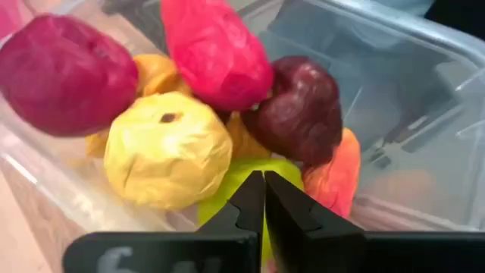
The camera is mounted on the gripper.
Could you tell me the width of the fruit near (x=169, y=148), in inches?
2 in

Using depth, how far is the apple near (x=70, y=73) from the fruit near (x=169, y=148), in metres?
0.06 m

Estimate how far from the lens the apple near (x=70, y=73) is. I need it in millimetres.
113 mm

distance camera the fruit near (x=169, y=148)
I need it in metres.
0.11 m

